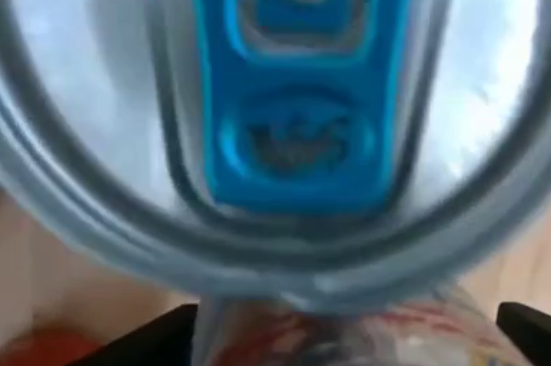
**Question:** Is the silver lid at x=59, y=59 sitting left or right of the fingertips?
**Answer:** left

